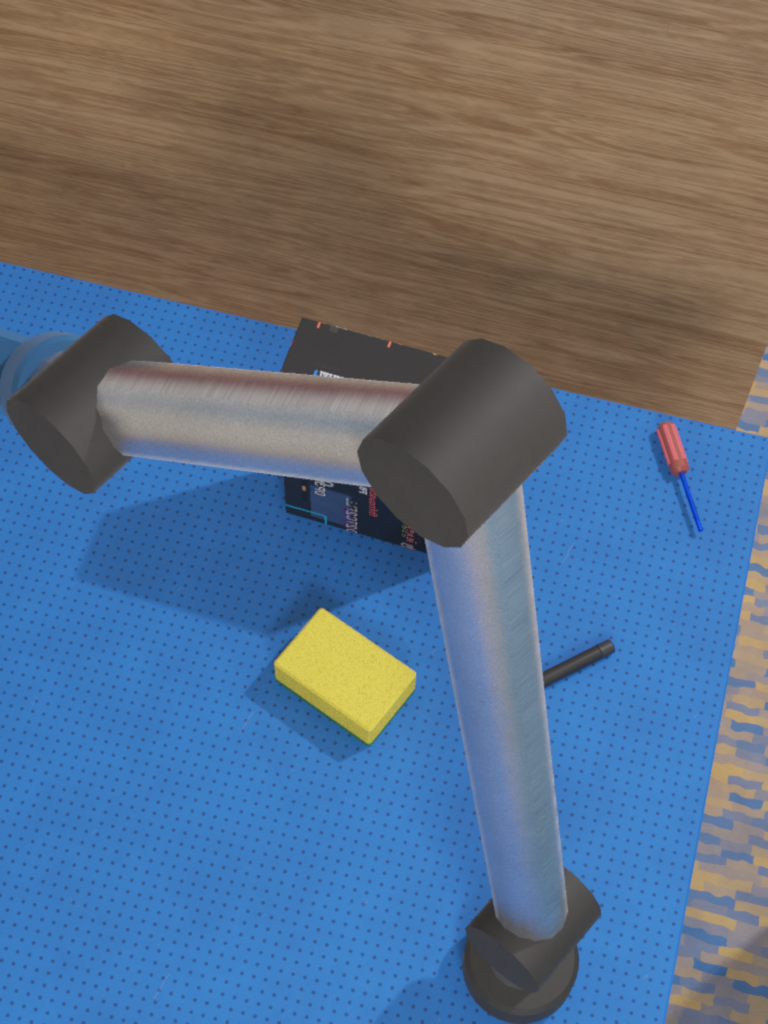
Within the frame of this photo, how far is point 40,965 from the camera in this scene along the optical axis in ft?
4.522

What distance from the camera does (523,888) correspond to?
1.167 meters

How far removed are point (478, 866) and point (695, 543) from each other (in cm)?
35.1

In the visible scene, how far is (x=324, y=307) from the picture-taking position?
2.225 metres

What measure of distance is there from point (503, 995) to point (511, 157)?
921 mm

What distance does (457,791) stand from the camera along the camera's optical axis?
4.763 ft

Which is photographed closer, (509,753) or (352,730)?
(509,753)

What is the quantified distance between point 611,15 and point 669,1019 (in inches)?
50.18

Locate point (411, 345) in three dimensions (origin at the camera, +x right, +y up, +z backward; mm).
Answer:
(34, 208, -2247)

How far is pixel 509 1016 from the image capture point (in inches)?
52.91

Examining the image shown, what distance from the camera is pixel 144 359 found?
3.090 ft

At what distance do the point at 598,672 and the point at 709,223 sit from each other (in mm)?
616

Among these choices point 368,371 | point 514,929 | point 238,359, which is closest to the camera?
point 514,929

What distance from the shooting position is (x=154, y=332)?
1.660 meters

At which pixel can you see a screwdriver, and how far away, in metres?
[677,461], 1.584 metres

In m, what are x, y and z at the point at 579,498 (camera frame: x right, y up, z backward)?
(0.172, 0.012, -1.584)

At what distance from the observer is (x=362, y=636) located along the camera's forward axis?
147.7 cm

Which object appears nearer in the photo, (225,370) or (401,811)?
(225,370)
